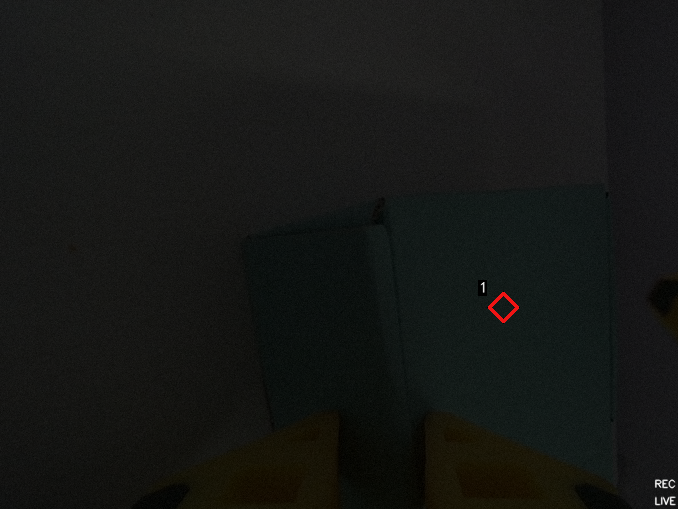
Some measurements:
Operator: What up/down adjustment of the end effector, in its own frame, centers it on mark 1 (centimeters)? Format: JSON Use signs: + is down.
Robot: {"down_cm": -1.5}
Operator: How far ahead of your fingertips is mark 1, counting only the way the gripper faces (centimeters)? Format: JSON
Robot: {"estimate_cm": 2.8}
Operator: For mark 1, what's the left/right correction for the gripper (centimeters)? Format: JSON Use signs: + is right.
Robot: {"right_cm": 3.3}
